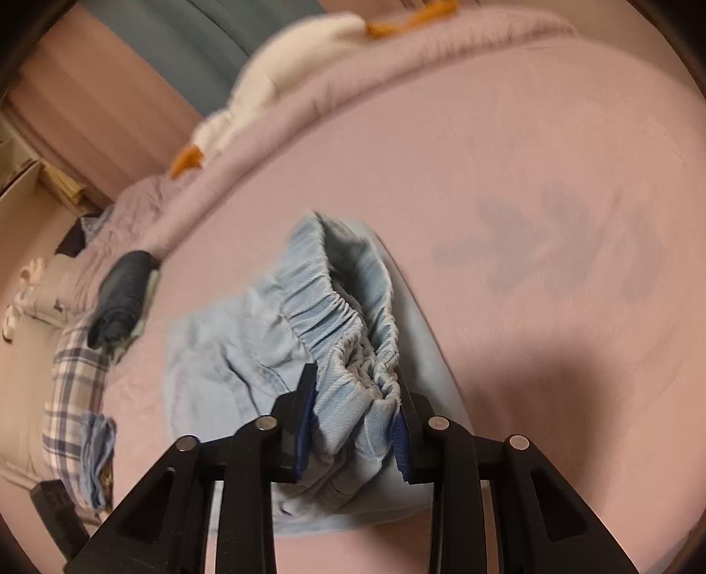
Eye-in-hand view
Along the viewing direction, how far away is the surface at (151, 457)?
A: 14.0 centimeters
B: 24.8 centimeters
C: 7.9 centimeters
B
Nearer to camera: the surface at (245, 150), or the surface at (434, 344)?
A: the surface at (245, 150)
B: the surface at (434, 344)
B
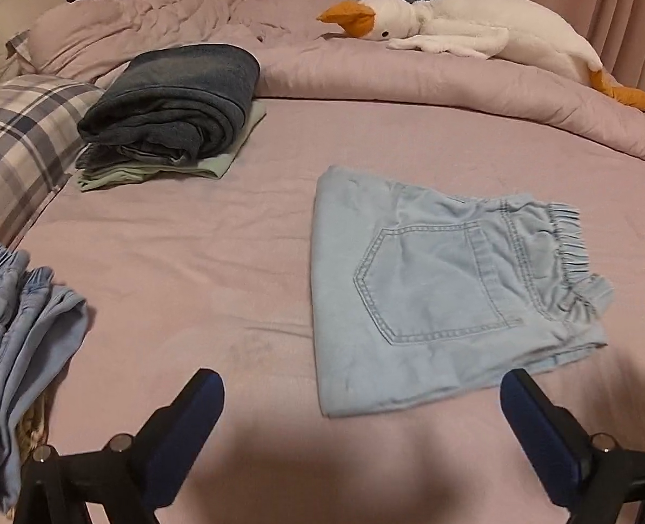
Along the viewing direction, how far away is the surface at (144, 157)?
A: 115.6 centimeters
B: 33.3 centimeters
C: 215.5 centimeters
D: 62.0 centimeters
B
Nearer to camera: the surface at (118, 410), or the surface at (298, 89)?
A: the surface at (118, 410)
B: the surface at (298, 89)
A
